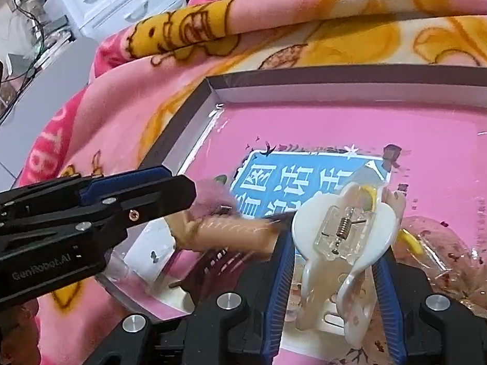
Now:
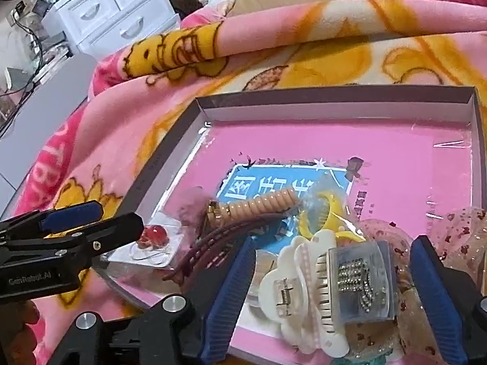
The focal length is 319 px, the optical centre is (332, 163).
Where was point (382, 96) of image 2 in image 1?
[419, 77]
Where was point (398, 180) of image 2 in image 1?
[442, 172]
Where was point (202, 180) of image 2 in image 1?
[214, 169]
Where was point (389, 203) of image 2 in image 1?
[434, 198]
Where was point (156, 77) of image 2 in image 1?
[161, 57]
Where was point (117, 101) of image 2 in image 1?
[120, 82]
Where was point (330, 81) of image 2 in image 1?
[356, 61]
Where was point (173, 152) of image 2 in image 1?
[180, 137]
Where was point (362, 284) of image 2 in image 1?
hidden
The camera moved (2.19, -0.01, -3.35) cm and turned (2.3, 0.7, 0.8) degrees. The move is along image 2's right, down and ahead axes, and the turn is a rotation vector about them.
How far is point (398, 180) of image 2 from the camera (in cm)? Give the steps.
Match in image 1: (442, 172)
Lens distortion: too large to triangulate
Depth: about 24.6 cm
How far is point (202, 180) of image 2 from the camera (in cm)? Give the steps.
Match in image 1: (214, 169)
Lens distortion: too large to triangulate
Depth: about 30.5 cm
